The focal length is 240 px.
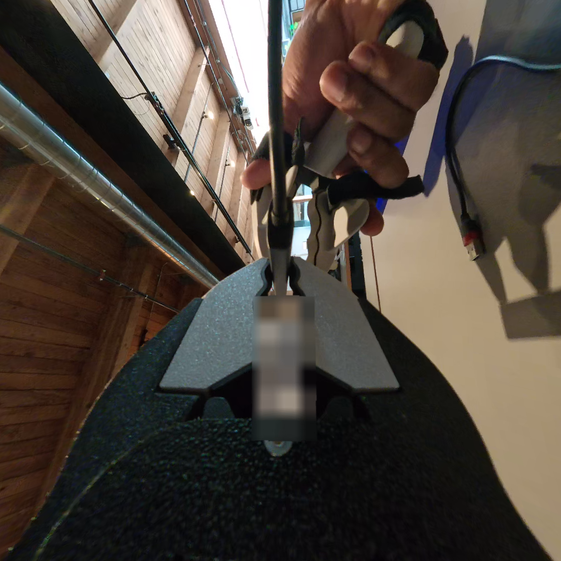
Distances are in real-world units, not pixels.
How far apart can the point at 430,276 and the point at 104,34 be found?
4.46 meters

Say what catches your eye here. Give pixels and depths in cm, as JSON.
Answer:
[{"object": "slim grey hub", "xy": [280, 273], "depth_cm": 10.6}, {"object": "red USB plug", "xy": [470, 240], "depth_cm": 17.0}, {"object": "white table", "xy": [425, 334], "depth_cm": 28.1}]

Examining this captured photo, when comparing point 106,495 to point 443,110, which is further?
point 443,110

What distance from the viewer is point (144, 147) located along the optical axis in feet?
6.89

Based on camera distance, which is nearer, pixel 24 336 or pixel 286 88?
pixel 286 88

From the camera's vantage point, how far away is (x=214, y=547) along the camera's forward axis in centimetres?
3.7

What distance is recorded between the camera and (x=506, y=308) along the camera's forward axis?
15.0 cm

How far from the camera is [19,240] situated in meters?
1.57

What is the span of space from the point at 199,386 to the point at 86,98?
2608mm

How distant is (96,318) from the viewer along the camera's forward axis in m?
2.63

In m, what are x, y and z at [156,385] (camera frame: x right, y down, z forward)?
(-0.034, 0.029, 0.064)

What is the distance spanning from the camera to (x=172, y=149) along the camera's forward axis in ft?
12.29

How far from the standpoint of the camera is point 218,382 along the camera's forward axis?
6.5 cm

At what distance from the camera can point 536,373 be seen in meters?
0.13

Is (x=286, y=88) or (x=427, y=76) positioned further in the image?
(x=286, y=88)

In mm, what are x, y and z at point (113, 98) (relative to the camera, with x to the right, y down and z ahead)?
(-1237, -1349, 1743)

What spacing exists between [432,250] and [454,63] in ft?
0.52

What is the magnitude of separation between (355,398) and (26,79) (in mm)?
2782
